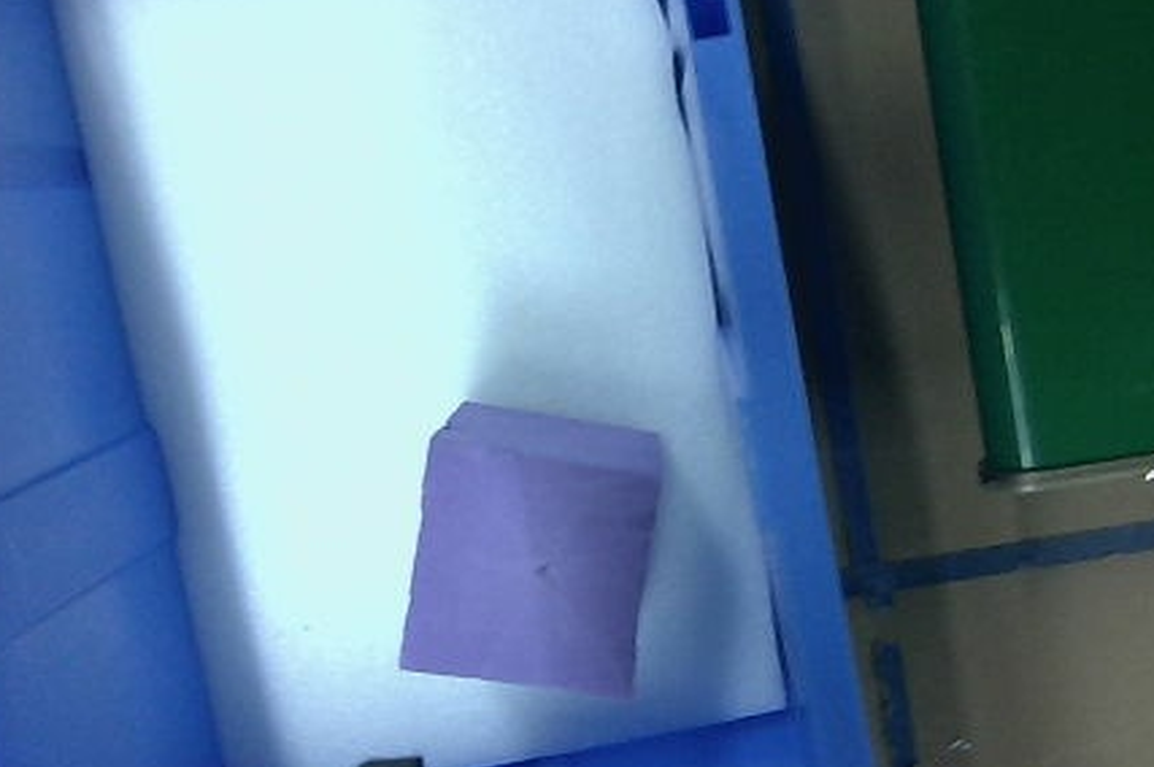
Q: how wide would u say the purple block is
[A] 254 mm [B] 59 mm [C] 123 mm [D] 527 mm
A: B
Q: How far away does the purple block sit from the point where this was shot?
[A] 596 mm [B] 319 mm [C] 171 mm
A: B
